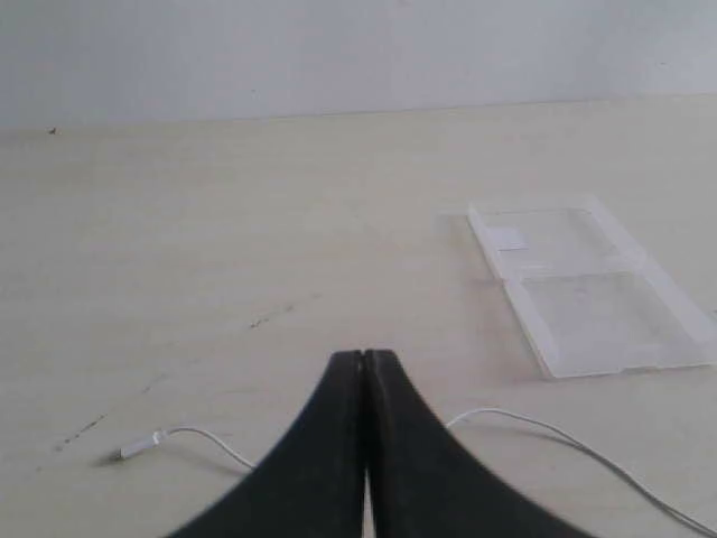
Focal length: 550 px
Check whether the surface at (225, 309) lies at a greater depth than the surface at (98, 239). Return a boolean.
False
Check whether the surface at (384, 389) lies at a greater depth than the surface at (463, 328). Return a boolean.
False
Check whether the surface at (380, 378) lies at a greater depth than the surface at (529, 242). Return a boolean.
False
